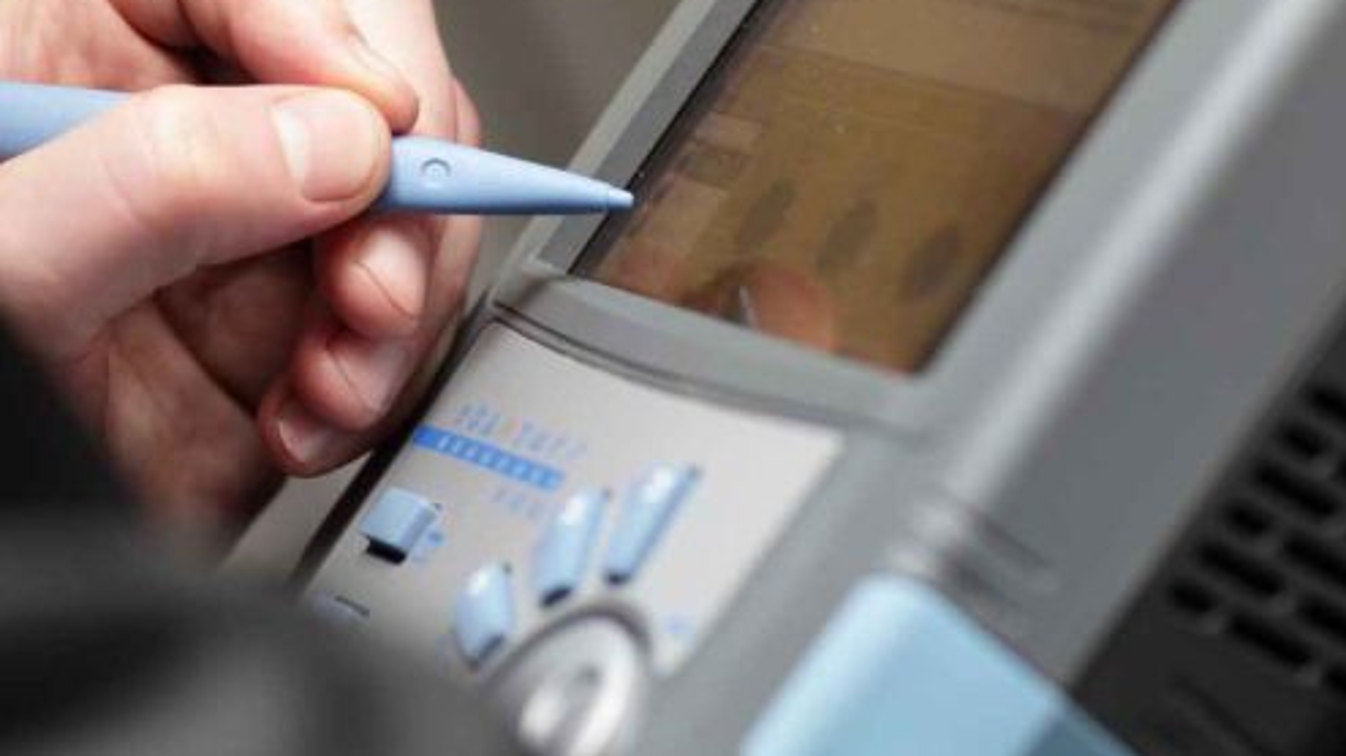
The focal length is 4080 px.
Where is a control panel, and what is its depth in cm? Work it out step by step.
Location: (569, 537)
Edge pixels: (319, 610), (836, 447)
Apparent size = √((836 − 319)² + (610 − 447)²) = 542 px
Actual size ≈ 7.6 cm
Depth = focal length × actual size / apparent size = 4080 × 7.6 / 542 = 57.2 cm
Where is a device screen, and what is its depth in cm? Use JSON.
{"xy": [944, 39], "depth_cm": 60.3}
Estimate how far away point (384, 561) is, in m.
0.61
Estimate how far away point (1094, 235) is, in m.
0.54
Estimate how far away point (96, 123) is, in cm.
65.4
